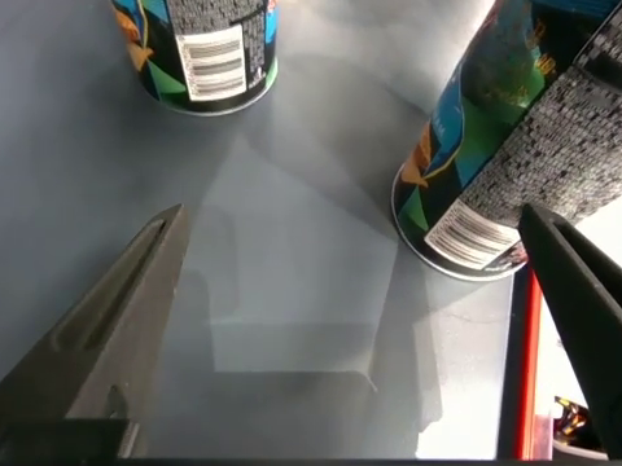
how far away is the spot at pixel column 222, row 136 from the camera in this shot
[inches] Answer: Approximately 7.5 in
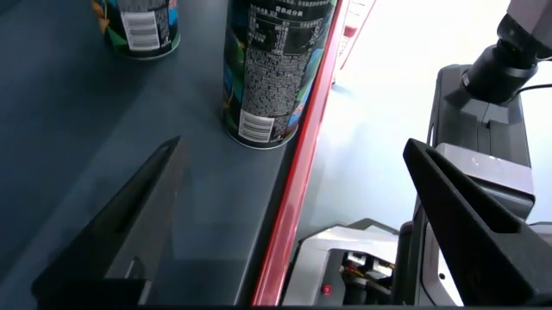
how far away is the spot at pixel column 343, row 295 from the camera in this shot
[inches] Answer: Approximately 36.7 in
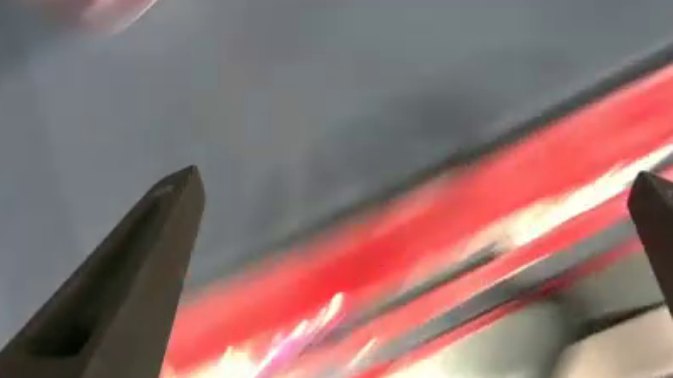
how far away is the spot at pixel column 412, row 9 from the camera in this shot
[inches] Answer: Approximately 8.8 in
